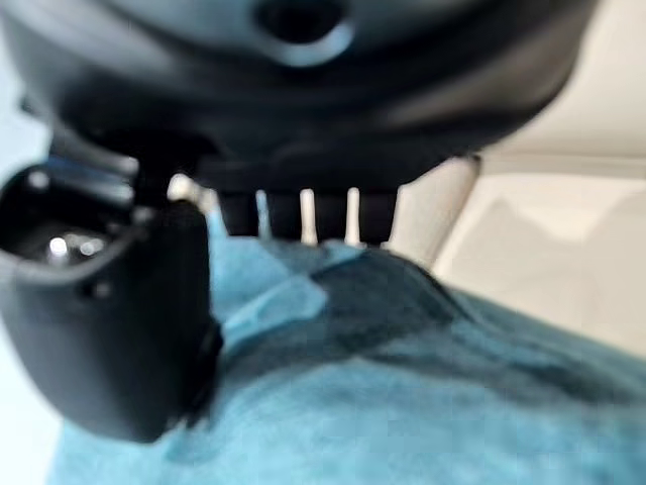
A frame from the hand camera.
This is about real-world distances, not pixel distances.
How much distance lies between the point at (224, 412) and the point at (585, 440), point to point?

9.6cm.

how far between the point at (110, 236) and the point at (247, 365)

5.3cm.

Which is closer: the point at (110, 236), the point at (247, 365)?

The point at (110, 236).

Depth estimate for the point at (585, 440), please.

7.7cm.

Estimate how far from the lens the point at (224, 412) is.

8.8cm.

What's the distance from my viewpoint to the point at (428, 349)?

9.3cm.

